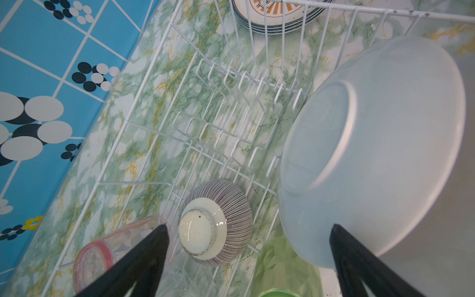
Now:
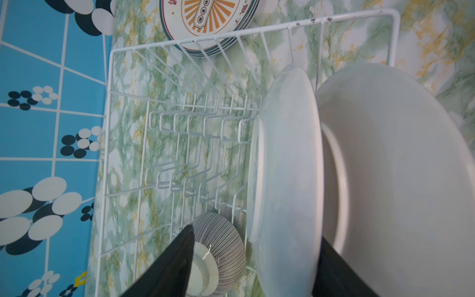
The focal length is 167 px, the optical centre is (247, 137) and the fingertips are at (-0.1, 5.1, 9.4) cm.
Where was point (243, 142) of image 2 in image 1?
[274, 123]
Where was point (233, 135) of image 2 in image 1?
[266, 114]
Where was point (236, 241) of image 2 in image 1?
[247, 213]
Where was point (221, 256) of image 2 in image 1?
[231, 222]
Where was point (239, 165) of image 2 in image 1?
[265, 144]
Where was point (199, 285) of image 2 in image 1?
[204, 242]
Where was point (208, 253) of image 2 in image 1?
[220, 213]
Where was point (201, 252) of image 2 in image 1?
[214, 210]
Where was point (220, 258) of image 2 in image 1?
[229, 223]
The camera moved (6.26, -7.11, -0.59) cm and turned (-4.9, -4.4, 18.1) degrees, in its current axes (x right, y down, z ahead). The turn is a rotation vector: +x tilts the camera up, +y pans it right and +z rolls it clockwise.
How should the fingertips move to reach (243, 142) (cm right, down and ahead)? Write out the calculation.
In image 1: (274, 123)
Lens distortion: small
Corrected for the turn = (274, 123) rotated by (4.9, 4.4, -18.1) degrees = (279, 98)
Parallax in y = 98 − 142 = -44 px
Pixels from centre = 98 − 137 = -39 px
Depth = (focal length × move down − pixels from centre × move ahead) / parallax = (167 × (-7.11) − (-39) × (-0.59)) / (-44) = (-1187.37 − 23.01) / (-44) = -1210.38 / (-44) = 27.5 cm
Right of the camera = (x − centre x) × depth / focal length = (243 − 247) × 27.5 / 167 = -0.7 cm
Down from the camera = (y − centre y) × depth / focal length = (142 − 137) × 27.5 / 167 = 0.8 cm
From the fingertips = (right, down, depth) − fingertips = (-0.7, 0.8, 27.5) − (-0.1, 5.1, 9.4) = (-0.6, -4.3, 18.1) cm
If I closed now, would that point be between the fingertips? no
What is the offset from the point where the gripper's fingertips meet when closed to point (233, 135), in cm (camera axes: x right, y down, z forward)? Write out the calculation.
In image 1: (266, 114)
Lens distortion: small
Corrected for the turn = (266, 114) rotated by (4.9, 4.4, -18.1) degrees = (269, 92)
Parallax in y = 92 − 135 = -43 px
Pixels from centre = 92 − 137 = -45 px
Depth = (focal length × move down − pixels from centre × move ahead) / parallax = (167 × (-7.11) − (-45) × (-0.59)) / (-43) = (-1187.37 − 26.55) / (-43) = -1213.92 / (-43) = 28.2 cm
Right of the camera = (x − centre x) × depth / focal length = (233 − 247) × 28.2 / 167 = -2.4 cm
Down from the camera = (y − centre y) × depth / focal length = (135 − 137) × 28.2 / 167 = -0.3 cm
From the fingertips = (right, down, depth) − fingertips = (-2.4, -0.3, 28.2) − (-0.1, 5.1, 9.4) = (-2.3, -5.4, 18.8) cm
If I closed now, would that point be between the fingertips? no
